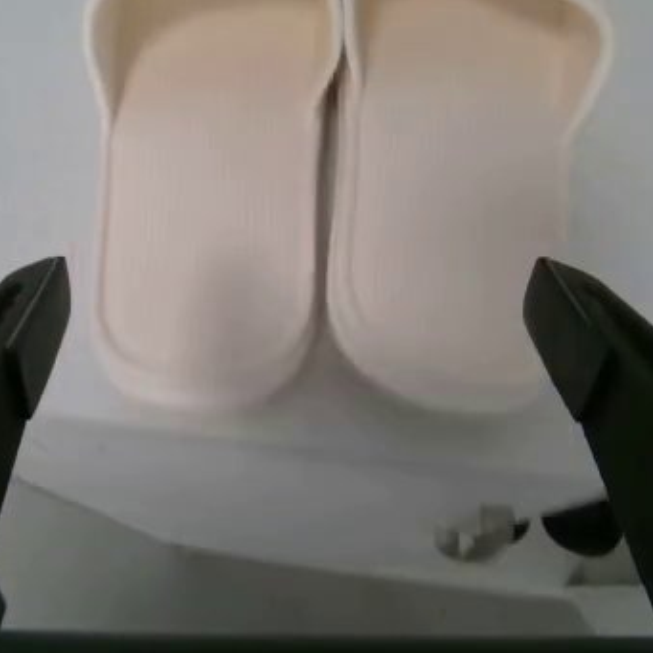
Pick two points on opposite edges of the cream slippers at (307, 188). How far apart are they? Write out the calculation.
Physical size ~ 17.5 cm
Opposite edges: (104, 188), (563, 188)
Size in pixels = 563 - 104 = 459 px
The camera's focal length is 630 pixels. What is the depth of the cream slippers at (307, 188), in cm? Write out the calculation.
Distance from the camera = focal length * physical size / size in pixels = 630 * 17.5 / 459 = 24.0 cm
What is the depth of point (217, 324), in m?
0.214
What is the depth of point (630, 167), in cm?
26.5
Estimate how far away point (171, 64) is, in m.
0.251
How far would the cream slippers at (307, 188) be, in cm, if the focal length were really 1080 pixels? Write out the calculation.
Distance from the camera = focal length * physical size / size in pixels = 1080 * 17.5 / 459 = 41.2 cm
